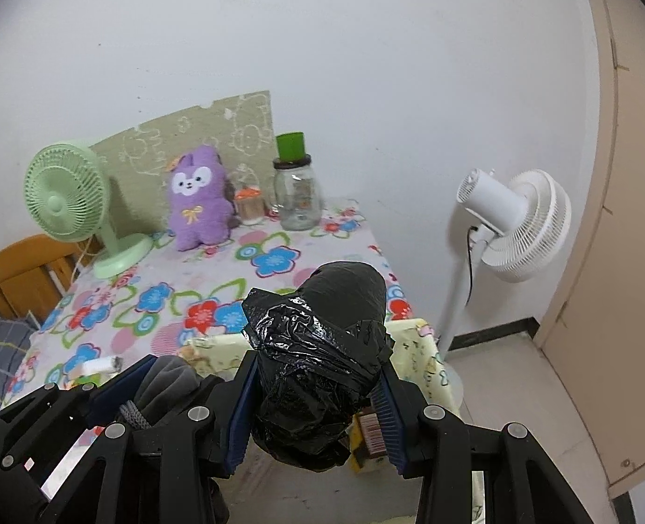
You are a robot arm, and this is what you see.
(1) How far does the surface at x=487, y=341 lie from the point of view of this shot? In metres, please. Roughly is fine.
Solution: Roughly 1.14 metres.
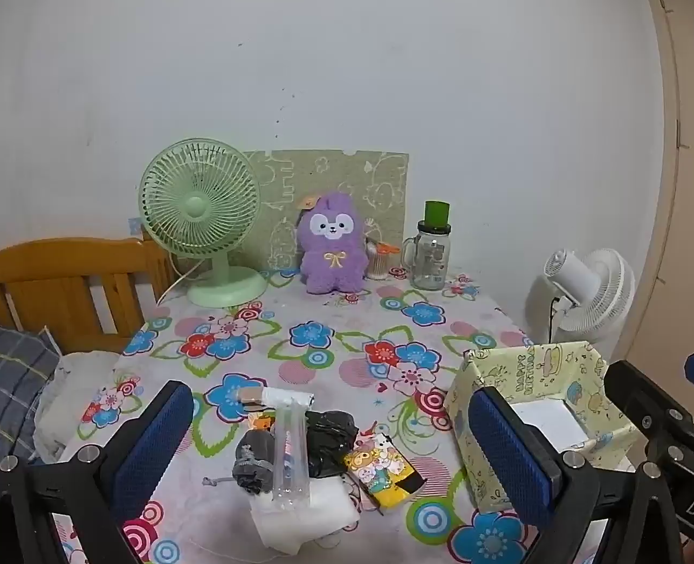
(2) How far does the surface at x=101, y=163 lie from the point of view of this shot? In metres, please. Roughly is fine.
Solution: Roughly 0.62 metres.
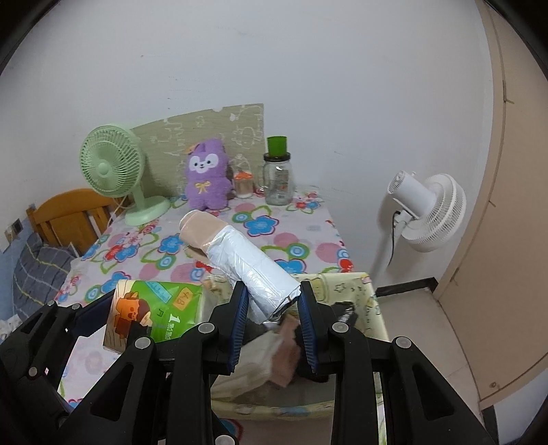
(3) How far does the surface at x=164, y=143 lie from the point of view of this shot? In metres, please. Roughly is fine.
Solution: Roughly 0.60 metres.
